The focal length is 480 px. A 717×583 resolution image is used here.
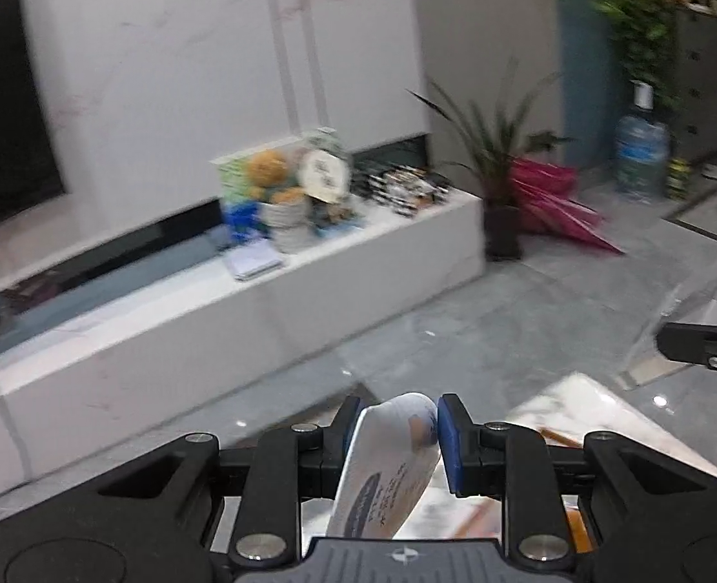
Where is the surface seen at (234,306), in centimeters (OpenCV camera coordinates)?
(-33.3, 3.9, 125.6)

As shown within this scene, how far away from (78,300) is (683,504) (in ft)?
5.168

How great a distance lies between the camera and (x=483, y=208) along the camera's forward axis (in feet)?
4.910

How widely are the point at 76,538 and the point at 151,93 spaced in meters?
1.402

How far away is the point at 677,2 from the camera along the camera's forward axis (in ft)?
4.712

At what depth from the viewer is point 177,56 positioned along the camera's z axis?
1.184 m

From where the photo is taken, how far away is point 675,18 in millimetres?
1422

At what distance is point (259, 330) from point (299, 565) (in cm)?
128.7

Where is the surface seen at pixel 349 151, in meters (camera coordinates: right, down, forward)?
(-0.033, -0.448, 1.490)

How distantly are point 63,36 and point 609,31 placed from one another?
6.785ft

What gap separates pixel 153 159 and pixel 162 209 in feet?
0.512

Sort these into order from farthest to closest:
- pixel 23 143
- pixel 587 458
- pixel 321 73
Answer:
pixel 321 73
pixel 23 143
pixel 587 458

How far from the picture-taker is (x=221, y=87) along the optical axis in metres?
1.273

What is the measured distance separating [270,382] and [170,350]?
0.296 metres

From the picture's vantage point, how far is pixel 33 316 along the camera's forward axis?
126.6 centimetres

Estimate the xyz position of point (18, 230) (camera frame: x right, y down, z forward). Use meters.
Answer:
(-1.031, -0.180, 1.170)

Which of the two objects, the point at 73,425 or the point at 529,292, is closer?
the point at 73,425

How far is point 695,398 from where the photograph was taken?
37.28 inches

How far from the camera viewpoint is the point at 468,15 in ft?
4.706

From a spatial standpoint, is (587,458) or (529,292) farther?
(529,292)

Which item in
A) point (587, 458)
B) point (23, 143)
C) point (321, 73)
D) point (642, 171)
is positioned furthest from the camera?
point (642, 171)

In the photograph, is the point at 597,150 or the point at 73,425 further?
the point at 597,150

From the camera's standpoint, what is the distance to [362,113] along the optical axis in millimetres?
1471
